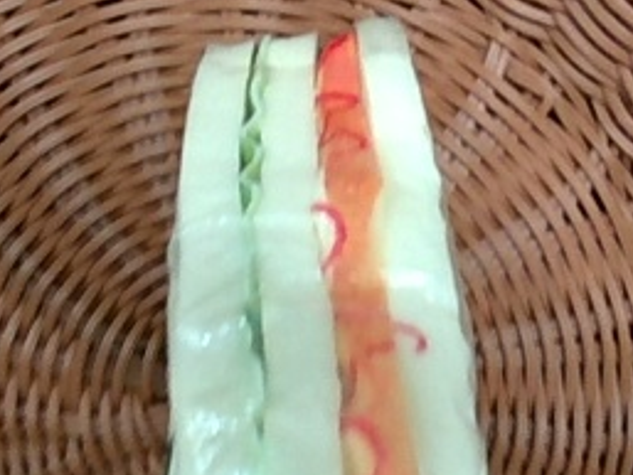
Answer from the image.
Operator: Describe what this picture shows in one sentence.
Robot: A wrapped sandwich with white bread, a green layer and an orange-red layer lies in a brown woven basket.
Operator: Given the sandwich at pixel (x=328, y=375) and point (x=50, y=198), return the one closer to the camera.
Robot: sandwich at pixel (x=328, y=375)
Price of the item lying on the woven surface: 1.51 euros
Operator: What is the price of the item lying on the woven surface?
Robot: It costs 1.51 euros.
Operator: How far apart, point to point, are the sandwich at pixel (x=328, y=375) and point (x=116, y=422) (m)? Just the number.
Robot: 0.103
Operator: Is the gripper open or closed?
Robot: No gripper can be seen in the photo, so it isn't possible to tell.
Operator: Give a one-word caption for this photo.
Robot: Sandwich
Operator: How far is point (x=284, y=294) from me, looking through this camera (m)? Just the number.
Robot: 0.164
